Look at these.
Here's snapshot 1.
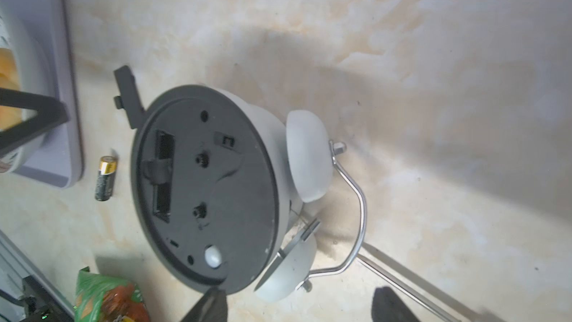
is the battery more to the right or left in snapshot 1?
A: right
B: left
B
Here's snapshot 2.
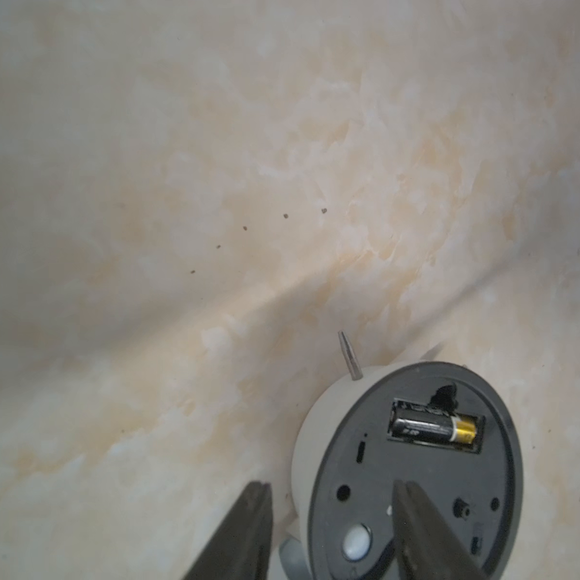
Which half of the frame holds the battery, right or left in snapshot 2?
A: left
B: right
B
